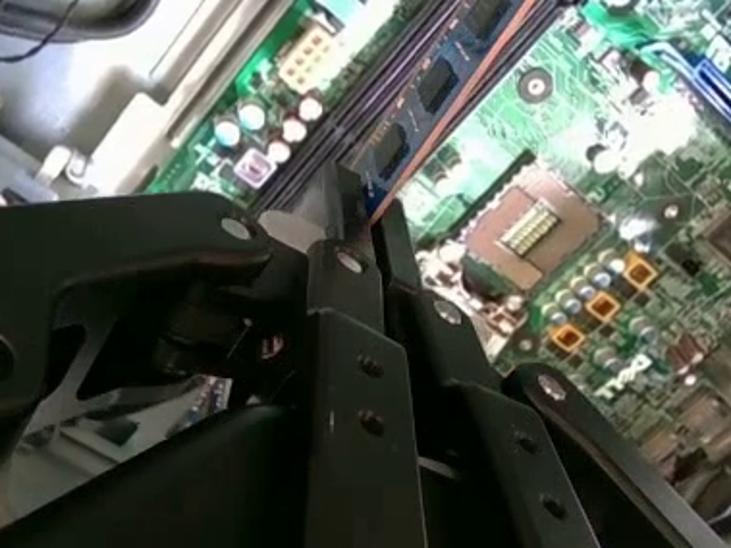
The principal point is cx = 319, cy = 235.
### Compute the position of the square processor socket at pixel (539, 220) relative to the camera in millimetres. Axis convention: x right, y down, z forward.
81, -6, 280

